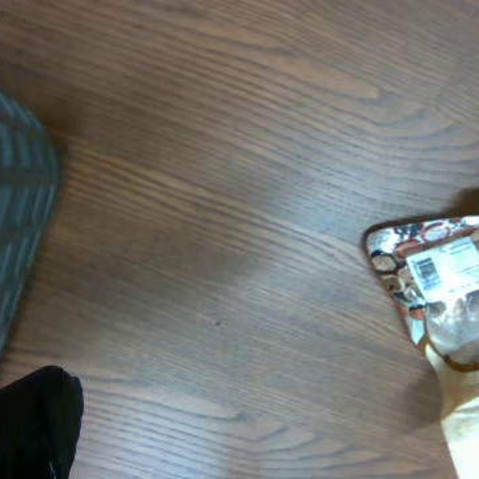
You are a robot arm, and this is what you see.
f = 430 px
Only counting the approach direction, the barcode at (427, 272) is forward of the fingertip plane by 21 centimetres.
To center on the barcode at (427, 272), the arm must translate right.
